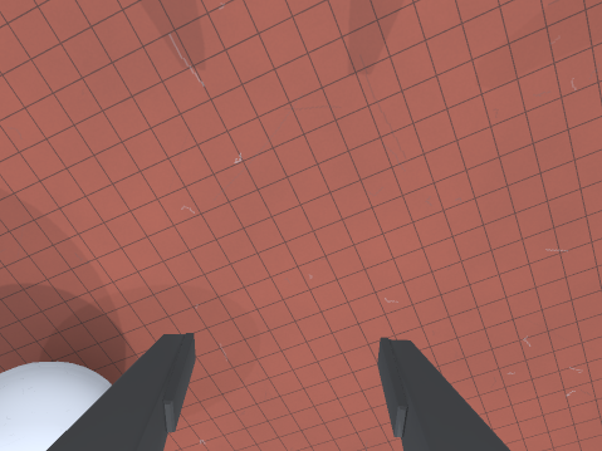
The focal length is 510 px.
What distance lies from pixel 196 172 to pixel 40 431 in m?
0.098

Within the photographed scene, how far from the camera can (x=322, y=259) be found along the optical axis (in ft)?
0.617

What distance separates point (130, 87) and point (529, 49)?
0.123m

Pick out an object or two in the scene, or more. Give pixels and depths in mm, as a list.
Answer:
- ball (6, 434): 158 mm

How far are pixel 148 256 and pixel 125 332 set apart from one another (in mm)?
38

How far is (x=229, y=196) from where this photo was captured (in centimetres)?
17.7

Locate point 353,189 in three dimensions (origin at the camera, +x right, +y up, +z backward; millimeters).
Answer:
(18, 12, -176)

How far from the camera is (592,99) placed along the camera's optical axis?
0.536 ft

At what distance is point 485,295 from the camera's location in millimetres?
195

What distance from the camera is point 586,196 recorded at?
0.177 metres

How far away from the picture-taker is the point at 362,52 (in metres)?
0.157

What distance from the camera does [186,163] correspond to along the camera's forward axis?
0.172 meters

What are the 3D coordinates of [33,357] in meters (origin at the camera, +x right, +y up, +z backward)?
(-0.111, -0.055, -0.209)

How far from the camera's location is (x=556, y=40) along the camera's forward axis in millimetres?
156
